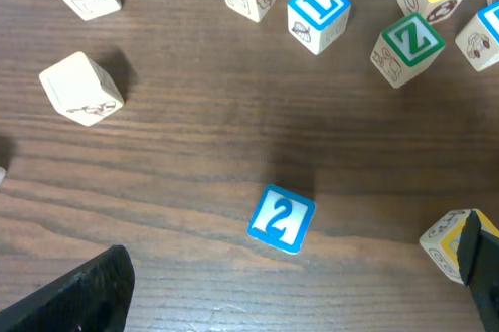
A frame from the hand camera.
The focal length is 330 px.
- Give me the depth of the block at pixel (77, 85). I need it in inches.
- 7.7 in.
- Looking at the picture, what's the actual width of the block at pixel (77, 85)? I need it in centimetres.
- 3.8 cm.
